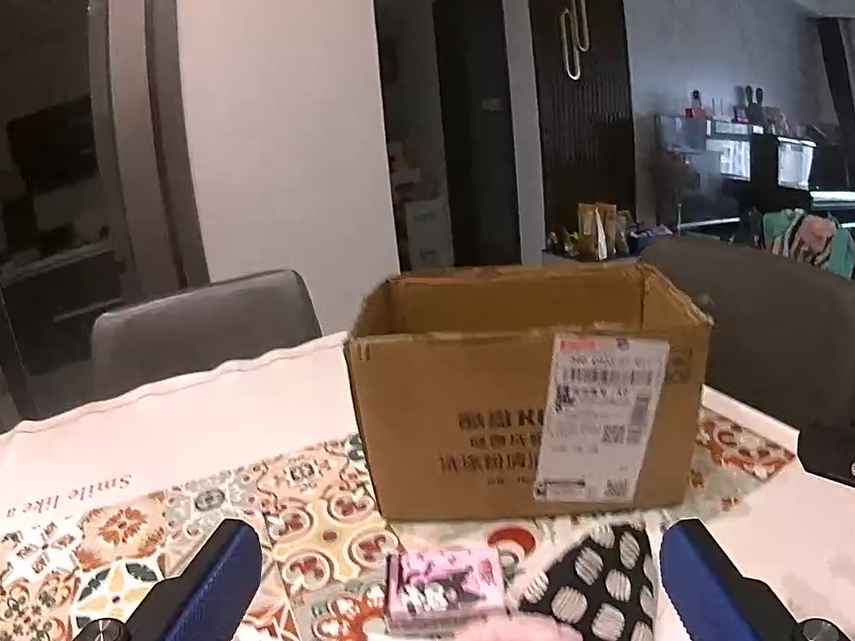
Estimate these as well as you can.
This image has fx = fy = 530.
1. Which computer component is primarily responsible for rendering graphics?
The graphics processing unit (GPU)
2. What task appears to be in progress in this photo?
Possibly packing tabletop items into a container
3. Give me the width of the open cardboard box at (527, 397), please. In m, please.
about 0.23m
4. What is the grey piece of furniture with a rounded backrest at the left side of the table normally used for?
It is normally used for sitting on.
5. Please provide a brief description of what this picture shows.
An open cardboard box with a white shipping label stands on a table with a patterned covering, with a small pink printed packet and a black-and-white spotted item in front of it and a room with chairs behind.
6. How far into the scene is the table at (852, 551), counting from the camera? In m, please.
about 0.29m
